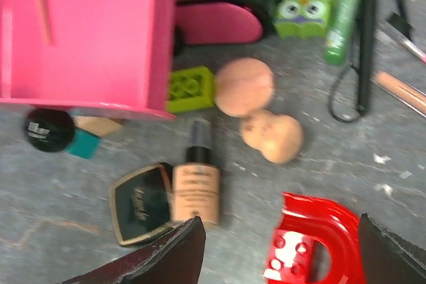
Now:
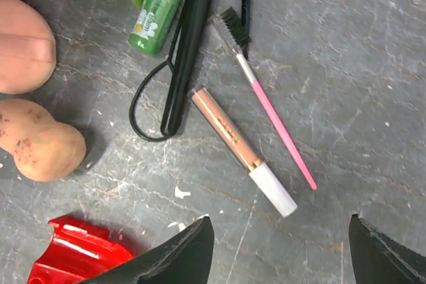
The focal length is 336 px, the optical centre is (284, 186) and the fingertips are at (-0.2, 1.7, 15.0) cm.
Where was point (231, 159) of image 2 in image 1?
[420, 121]
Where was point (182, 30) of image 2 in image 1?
[361, 36]
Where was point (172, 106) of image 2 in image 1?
[361, 91]
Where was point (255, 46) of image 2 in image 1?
[417, 33]
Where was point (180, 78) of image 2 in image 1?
[365, 69]
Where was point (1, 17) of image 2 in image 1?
[242, 69]
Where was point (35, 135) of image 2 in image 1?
[274, 120]
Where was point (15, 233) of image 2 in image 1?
[253, 218]
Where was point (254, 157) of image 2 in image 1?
out of view
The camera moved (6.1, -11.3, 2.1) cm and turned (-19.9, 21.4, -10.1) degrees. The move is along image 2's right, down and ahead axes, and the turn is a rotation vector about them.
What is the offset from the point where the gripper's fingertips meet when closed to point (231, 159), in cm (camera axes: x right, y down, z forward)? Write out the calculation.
In image 1: (420, 121)
Lens distortion: small
With the camera's turn undone = (420, 121) rotated by (19.9, -21.4, 10.1) degrees = (315, 13)
Disparity in y = 13 - 159 = -146 px
Pixels from centre = 13 - 186 = -173 px
Depth = (focal length * move down - pixels from centre * move ahead) / disparity = (336 * (-11.3) - (-173) * 2.1) / (-146) = (-3796.8 - (-363.3)) / (-146) = -3433.5 / (-146) = 23.5 cm
Right of the camera = (x - centre x) * depth / focal length = (231 - 284) * 23.5 / 336 = -3.7 cm
Down from the camera = (y - centre y) * depth / focal length = (159 - 186) * 23.5 / 336 = -1.9 cm
Offset = (right, down, depth) - fingertips = (-3.7, -1.9, 23.5) - (-0.2, 1.7, 15.0) = (-3.5, -3.6, 8.5) cm
Between the fingers? no
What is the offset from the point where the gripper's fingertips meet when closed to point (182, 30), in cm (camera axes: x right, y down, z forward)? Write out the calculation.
In image 1: (361, 36)
Lens distortion: small
With the camera's turn undone = (361, 36) rotated by (19.9, -21.4, 10.1) degrees = (279, -119)
Disparity in y = -119 - 30 = -149 px
Pixels from centre = -119 - 186 = -305 px
Depth = (focal length * move down - pixels from centre * move ahead) / disparity = (336 * (-11.3) - (-305) * 2.1) / (-149) = (-3796.8 - (-640.5)) / (-149) = -3156.3 / (-149) = 21.2 cm
Right of the camera: about -6.4 cm
Down from the camera: about -10.0 cm
Offset = (right, down, depth) - fingertips = (-6.4, -10.0, 21.2) - (-0.2, 1.7, 15.0) = (-6.2, -11.7, 6.2) cm
Between the fingers? no
